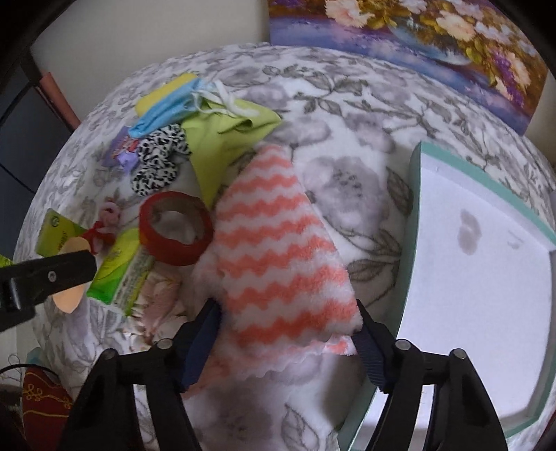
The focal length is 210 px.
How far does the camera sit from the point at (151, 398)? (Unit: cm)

4.4 centimetres.

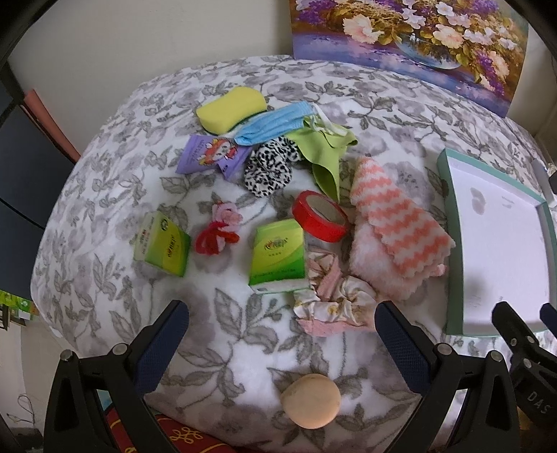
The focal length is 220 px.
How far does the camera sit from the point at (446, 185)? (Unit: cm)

22.0 centimetres.

